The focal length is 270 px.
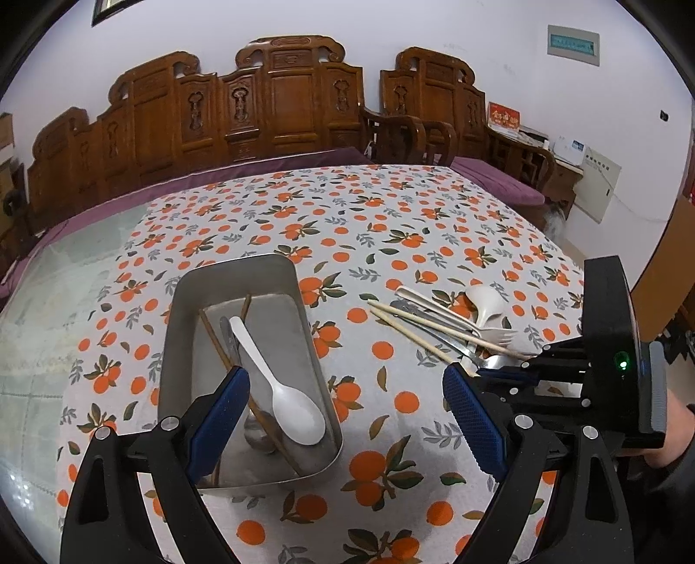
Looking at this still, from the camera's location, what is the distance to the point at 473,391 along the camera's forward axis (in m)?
0.09

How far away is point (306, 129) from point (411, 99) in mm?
595

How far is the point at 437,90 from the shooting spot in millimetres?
1097

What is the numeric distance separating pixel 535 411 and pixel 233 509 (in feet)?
0.76

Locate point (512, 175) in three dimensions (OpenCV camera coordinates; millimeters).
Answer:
(915, -660, 1159)

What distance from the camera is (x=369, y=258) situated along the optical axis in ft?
1.15

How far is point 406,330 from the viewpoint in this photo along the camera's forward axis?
0.865ft

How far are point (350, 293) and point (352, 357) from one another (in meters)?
0.08

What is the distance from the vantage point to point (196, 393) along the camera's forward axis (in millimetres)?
200

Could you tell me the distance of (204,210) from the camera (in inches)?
17.93

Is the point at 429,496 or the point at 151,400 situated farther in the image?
the point at 151,400

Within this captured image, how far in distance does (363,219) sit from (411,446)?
348 mm

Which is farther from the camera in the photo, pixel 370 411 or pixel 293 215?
pixel 293 215

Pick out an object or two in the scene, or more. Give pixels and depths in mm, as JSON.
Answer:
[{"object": "rectangular steel tray", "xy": [183, 313], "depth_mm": 228}]

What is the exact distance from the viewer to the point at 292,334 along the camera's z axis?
256 millimetres

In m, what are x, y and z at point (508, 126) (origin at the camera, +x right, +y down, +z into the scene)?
(1.056, -1.103, 1.250)

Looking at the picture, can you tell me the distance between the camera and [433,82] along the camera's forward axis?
1.06 m
